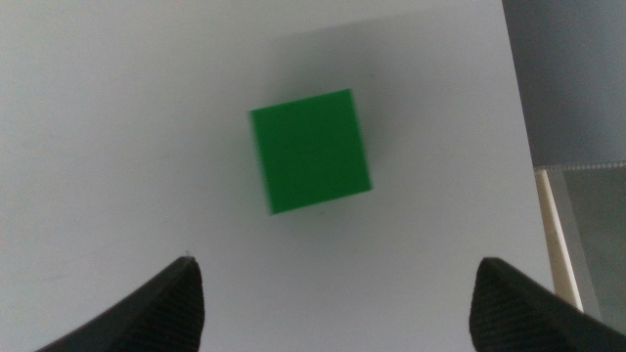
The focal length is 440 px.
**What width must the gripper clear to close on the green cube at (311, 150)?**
Somewhere near 1.9 inches.

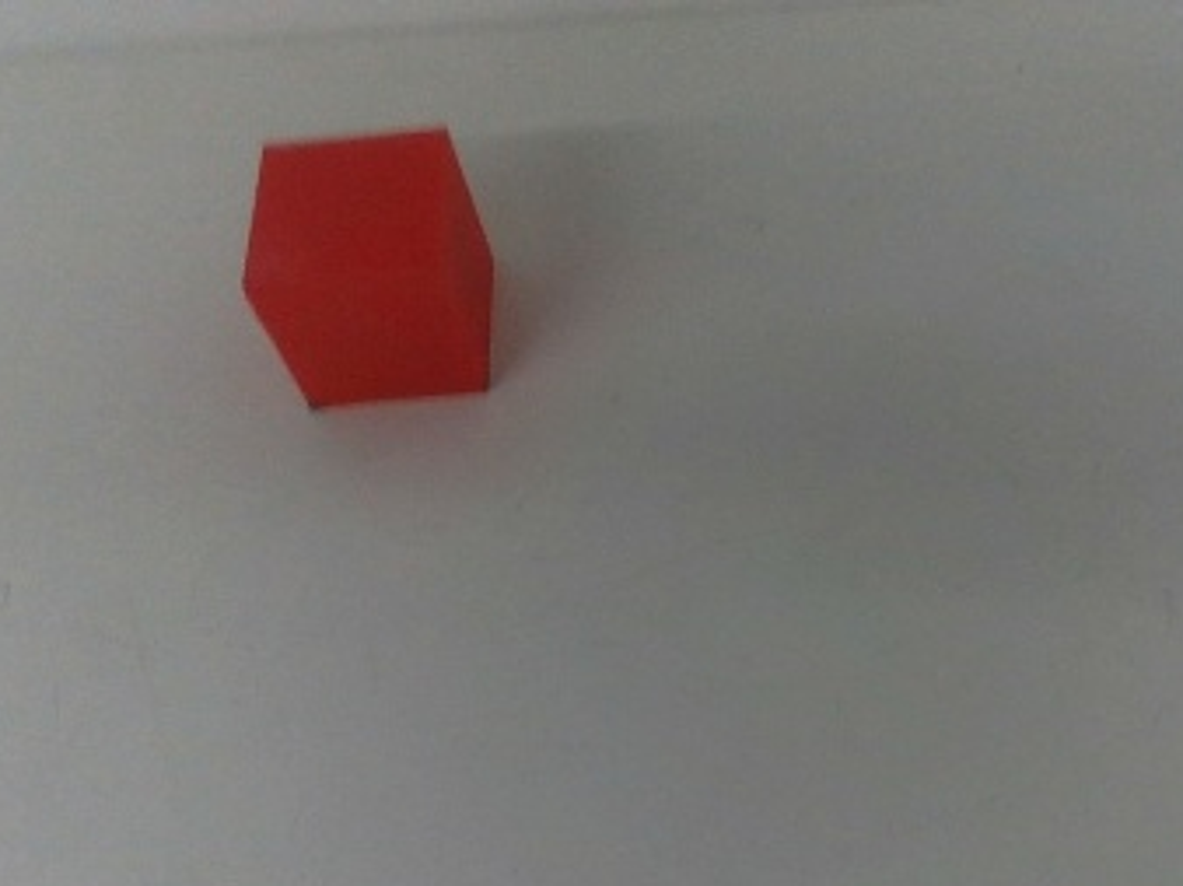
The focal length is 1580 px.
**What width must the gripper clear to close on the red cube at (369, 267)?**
Somewhere near 2.8 inches.

